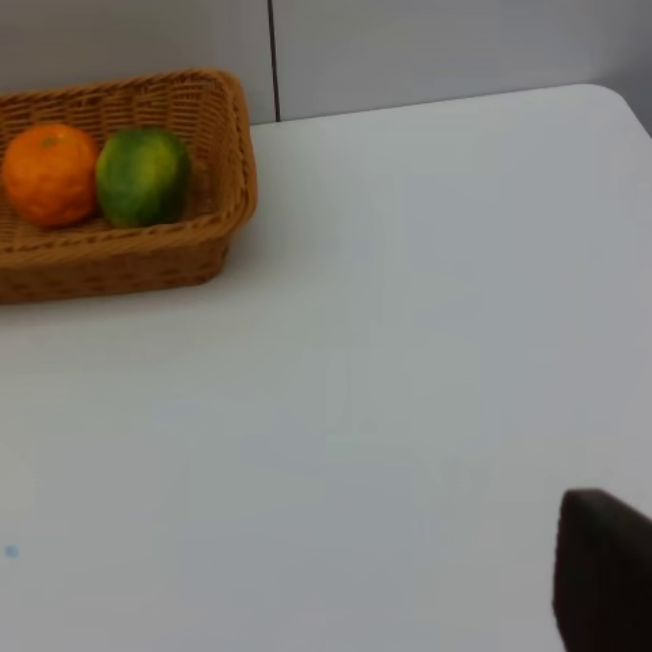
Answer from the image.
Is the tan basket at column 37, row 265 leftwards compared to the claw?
Yes

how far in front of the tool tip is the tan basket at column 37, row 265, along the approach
It's 38.4 cm.

